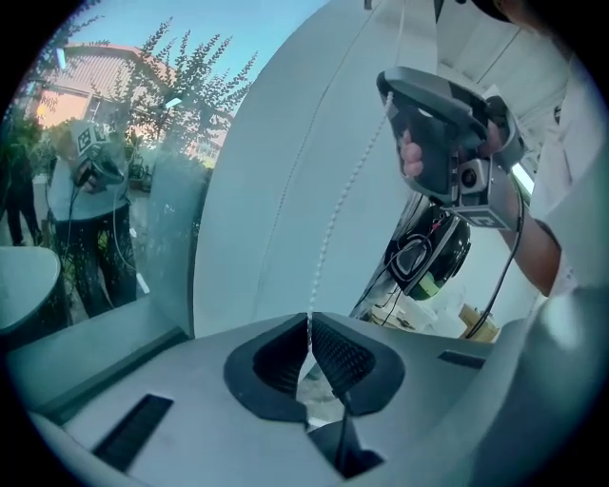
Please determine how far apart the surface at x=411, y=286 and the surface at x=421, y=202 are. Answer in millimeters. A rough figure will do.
337 millimetres.
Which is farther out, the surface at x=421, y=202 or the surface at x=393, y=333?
The surface at x=421, y=202.
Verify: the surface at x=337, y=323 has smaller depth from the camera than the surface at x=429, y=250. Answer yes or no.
Yes.
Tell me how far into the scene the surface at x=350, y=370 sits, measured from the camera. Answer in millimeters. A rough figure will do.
62 millimetres.
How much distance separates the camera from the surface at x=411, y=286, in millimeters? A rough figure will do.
457 millimetres.
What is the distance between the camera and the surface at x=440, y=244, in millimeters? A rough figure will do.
413 millimetres.
